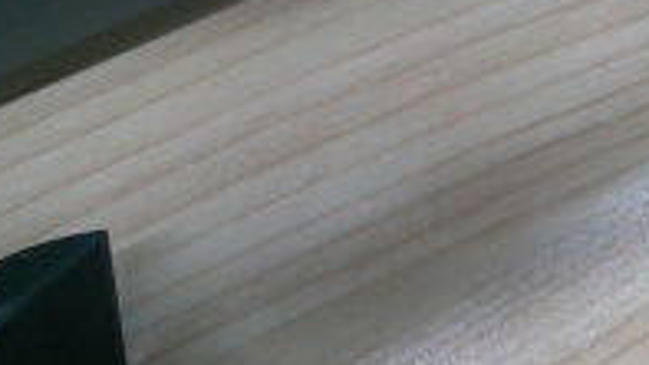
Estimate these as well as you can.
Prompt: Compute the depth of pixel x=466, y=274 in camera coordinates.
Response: Roughly 12.3 centimetres

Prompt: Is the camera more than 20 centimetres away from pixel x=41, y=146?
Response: No

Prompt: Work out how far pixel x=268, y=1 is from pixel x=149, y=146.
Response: Roughly 4.3 centimetres

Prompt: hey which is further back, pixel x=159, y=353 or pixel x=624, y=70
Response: Pixel x=624, y=70

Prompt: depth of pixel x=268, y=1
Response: Roughly 16.0 centimetres

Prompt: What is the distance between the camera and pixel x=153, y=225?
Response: Roughly 13.2 centimetres

